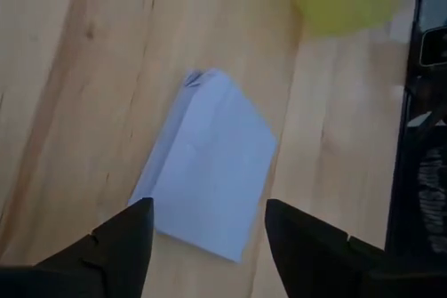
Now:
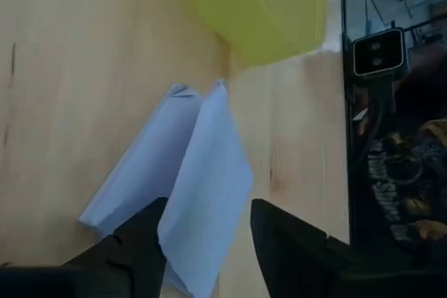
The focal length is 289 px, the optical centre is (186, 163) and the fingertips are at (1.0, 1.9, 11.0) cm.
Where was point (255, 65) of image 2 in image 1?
[322, 36]
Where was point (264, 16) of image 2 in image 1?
out of view
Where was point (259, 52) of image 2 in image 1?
[329, 25]
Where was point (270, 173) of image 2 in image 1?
[322, 134]
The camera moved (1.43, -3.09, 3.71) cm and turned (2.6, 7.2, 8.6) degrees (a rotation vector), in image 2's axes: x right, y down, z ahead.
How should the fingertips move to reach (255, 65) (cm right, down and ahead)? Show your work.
In image 1: (322, 36)
Lens distortion: small
With the camera's turn undone = (322, 36) rotated by (-2.6, -7.2, -8.6) degrees = (260, 42)
Parallax in y = 42 - 65 = -23 px
Pixels from centre = 42 - 163 = -121 px
Depth = (focal length * move down - pixels from centre * move ahead) / parallax = (289 * (-3.09) - (-121) * 3.71) / (-23) = (-893.01 - (-448.91)) / (-23) = -444.1 / (-23) = 19.3 cm
Right of the camera = (x - centre x) * depth / focal length = (255 - 186) * 19.3 / 289 = 4.6 cm
Down from the camera = (y - centre y) * depth / focal length = (65 - 163) * 19.3 / 289 = -6.5 cm
Offset = (right, down, depth) - fingertips = (4.6, -6.5, 19.3) - (1.0, 1.9, 11.0) = (3.6, -8.4, 8.3) cm
If I closed now, would that point be between the fingertips? no
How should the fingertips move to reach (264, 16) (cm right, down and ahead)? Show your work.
In image 1: out of view, so can't triangulate
Estimated depth ≈ 14.5 cm
Right of the camera = (x - centre x) * depth / focal length = (264 - 186) * 14.5 / 289 = 3.9 cm
Down from the camera = (y - centre y) * depth / focal length = (16 - 163) * 14.5 / 289 = -7.4 cm
Offset = (right, down, depth) - fingertips = (3.9, -7.4, 14.5) - (1.0, 1.9, 11.0) = (2.9, -9.3, 3.5) cm
If I closed now, would that point be between the fingertips? no
